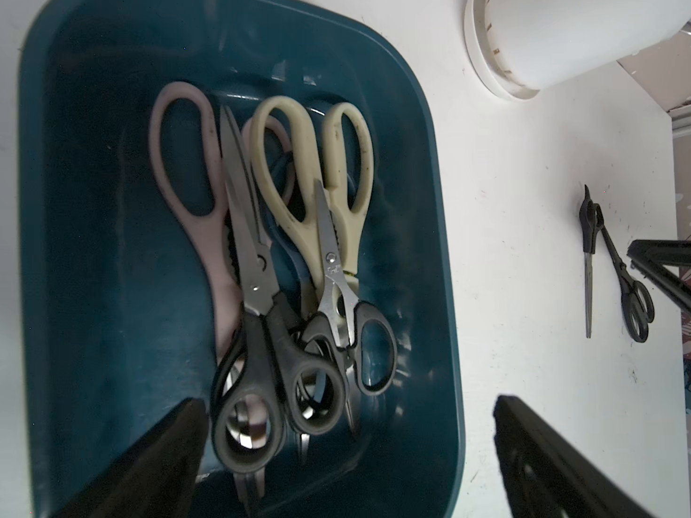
Input: Estimate the sideways and vertical offset of the dark teal storage box at (145,25) from the gripper's line of sight. Reply in plain English.
Output: The planar move that aligns the end effector with the dark teal storage box at (145,25) is 8.1 cm left and 9.9 cm up.
Input: How far does the camera sit from the dark teal storage box at (145,25)? Reply in plain English.
Output: Looking through the camera, the dark teal storage box at (145,25) is about 12.4 cm away.
